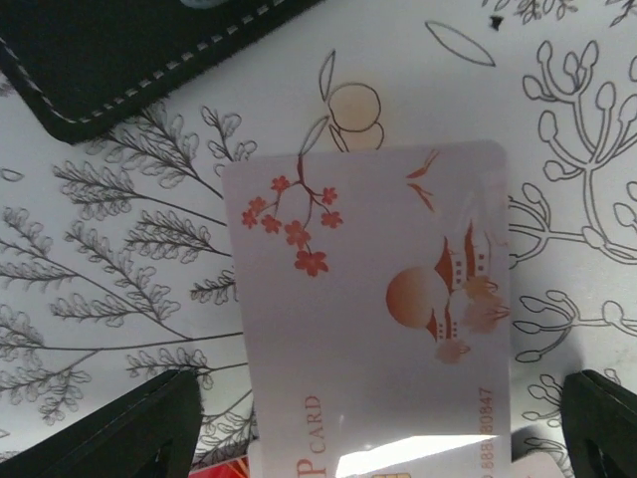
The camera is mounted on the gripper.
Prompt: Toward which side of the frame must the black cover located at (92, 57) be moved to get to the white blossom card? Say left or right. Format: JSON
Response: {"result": "right"}

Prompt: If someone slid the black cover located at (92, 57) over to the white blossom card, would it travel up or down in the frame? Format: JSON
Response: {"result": "down"}

